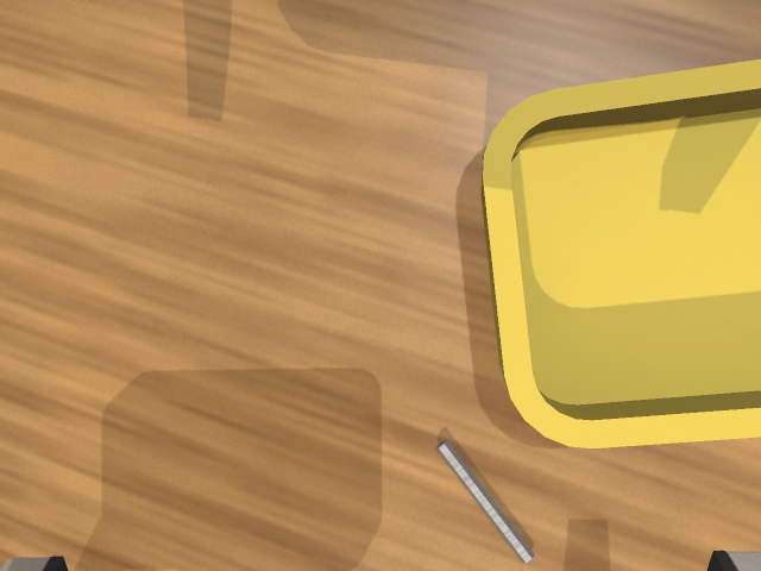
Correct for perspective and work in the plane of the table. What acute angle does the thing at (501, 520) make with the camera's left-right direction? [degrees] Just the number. 52
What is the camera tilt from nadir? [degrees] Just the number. 8
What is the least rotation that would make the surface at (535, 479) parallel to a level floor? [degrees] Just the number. 0
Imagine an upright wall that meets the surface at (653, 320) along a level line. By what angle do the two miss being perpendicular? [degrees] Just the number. 0
